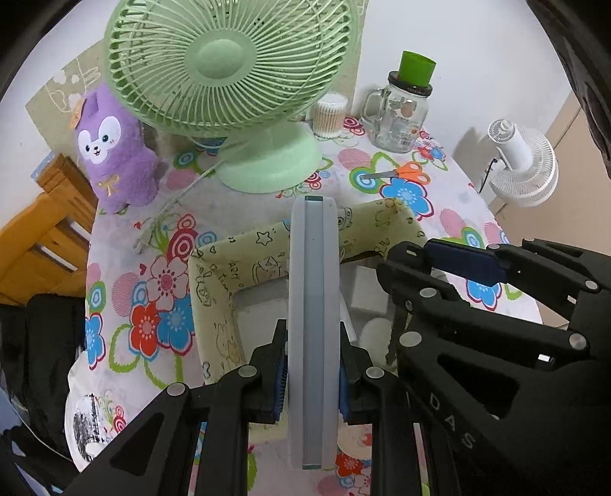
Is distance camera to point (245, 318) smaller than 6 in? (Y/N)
N
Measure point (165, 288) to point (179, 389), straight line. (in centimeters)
About 23.8 cm
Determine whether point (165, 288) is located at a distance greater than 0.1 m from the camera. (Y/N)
Y
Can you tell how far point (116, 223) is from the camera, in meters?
About 0.295 m
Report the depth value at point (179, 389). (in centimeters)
About 6.3 cm
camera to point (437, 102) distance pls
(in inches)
About 16.4 in
